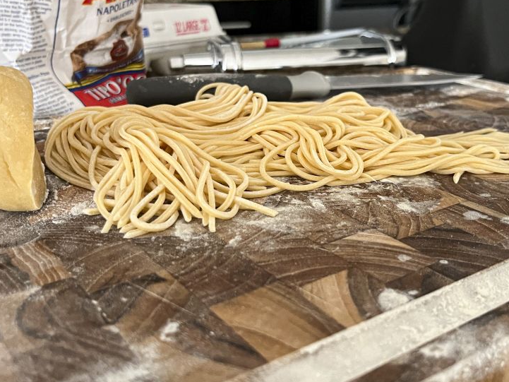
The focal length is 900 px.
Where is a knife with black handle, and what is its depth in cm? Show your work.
Position in the image: (272, 86)
Edge pixels: (127, 90), (478, 77)
Size in the image = sqrt((478 - 127)^2 + (90 - 77)^2) = 351 px
Actual size: about 28.7 cm
Distance from the camera = focal length * actual size / size in the image = 900 * 28.7 / 351 = 73.6 cm
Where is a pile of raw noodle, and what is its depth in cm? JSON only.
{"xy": [261, 154], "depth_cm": 62.7}
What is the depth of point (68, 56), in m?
0.704
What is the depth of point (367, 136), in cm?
64.4
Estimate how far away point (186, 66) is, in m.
0.840
